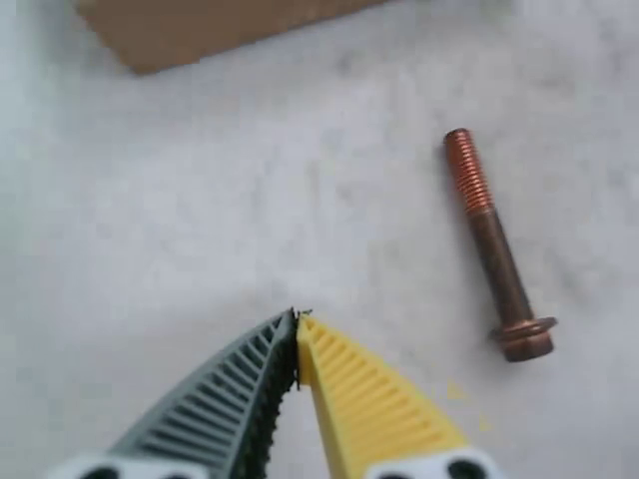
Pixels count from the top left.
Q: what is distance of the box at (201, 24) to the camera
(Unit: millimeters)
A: around 143 millimeters
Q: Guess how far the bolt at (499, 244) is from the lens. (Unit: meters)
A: around 0.144 meters
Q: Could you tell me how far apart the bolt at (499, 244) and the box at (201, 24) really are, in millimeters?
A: around 118 millimeters
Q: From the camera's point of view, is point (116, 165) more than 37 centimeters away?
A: no
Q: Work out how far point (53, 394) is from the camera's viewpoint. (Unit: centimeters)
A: around 14.8 centimeters
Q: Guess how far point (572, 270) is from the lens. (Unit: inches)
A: around 6.0 inches
